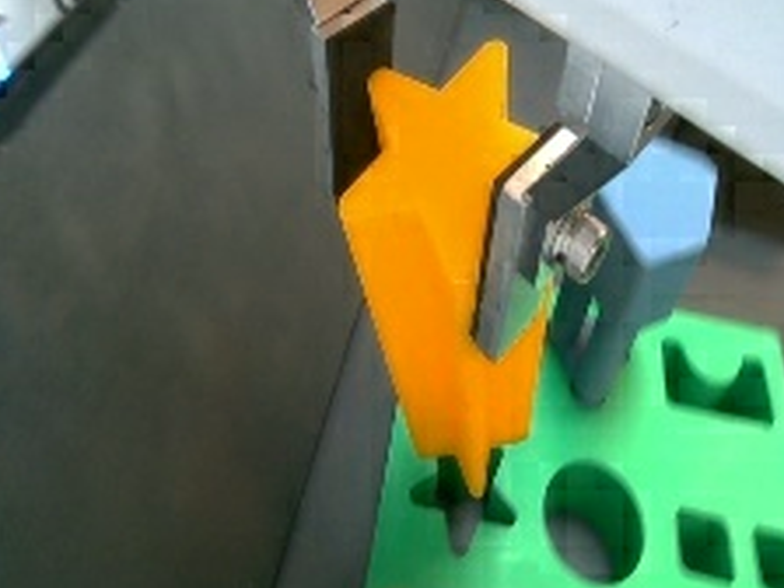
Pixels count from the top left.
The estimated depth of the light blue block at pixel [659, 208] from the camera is 24.5 cm.
